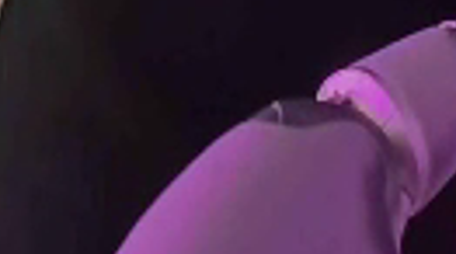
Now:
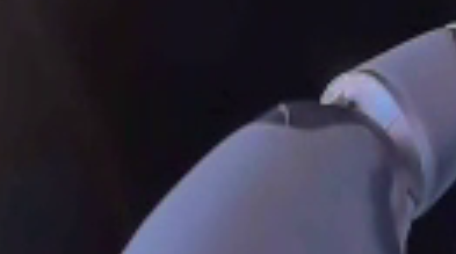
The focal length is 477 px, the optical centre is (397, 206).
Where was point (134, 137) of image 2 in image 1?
[161, 125]
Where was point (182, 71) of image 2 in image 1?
[207, 55]
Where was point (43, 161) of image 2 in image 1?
[71, 158]
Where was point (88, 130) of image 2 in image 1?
[115, 123]
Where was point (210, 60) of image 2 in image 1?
[234, 43]
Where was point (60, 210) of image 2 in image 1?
[91, 204]
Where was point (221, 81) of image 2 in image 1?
[246, 62]
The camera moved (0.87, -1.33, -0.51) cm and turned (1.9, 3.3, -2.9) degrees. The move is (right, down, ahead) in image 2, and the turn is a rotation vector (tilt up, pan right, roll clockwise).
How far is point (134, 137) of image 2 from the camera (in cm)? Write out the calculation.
In image 1: (161, 125)
Lens distortion: too large to triangulate
Estimated depth ≈ 76.6 cm
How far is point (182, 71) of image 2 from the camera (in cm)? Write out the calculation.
In image 1: (207, 55)
Lens distortion: too large to triangulate
Estimated depth ≈ 76.4 cm
